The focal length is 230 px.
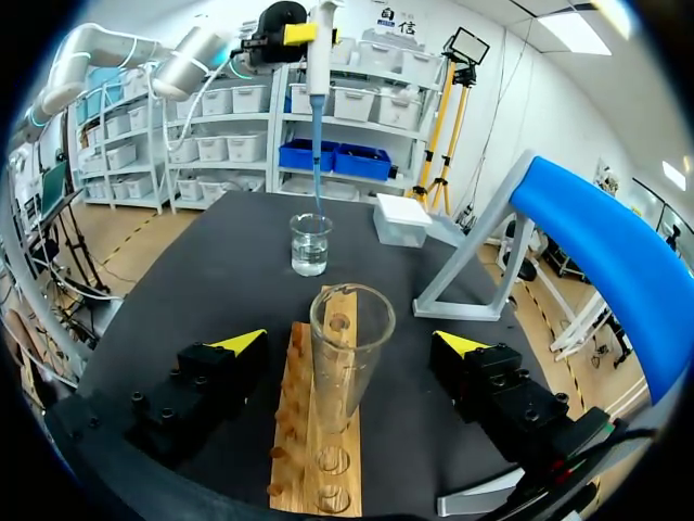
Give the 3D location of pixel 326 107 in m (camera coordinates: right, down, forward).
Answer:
(-0.185, -1.077, 1.446)

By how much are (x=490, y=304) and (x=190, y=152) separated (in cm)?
233.6

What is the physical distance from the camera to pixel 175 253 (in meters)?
0.35

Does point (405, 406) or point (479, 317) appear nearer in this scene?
point (405, 406)

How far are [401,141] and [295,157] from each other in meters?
1.06

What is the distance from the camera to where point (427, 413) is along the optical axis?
0.663ft

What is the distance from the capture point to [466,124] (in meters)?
1.84

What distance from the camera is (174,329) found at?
229mm

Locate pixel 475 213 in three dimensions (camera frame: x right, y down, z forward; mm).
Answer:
(1476, -480, 2424)

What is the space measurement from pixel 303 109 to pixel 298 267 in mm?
1488

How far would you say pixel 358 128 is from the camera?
194.2 cm

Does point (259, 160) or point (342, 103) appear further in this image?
point (259, 160)

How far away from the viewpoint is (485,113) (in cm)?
174.1

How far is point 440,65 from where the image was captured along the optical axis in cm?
116.7

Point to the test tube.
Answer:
(350,325)

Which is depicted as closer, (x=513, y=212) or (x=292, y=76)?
(x=513, y=212)

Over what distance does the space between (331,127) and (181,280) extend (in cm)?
205.6

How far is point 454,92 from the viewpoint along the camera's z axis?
1.64m
